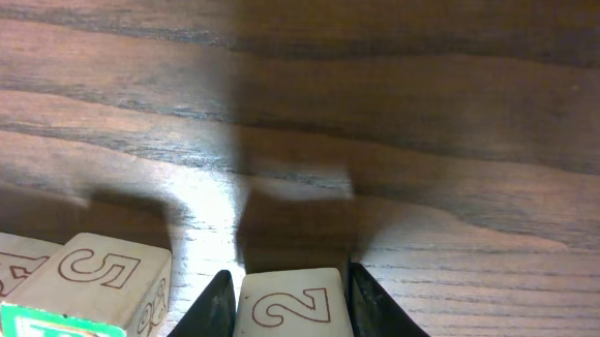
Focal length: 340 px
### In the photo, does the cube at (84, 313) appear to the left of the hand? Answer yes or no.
Yes

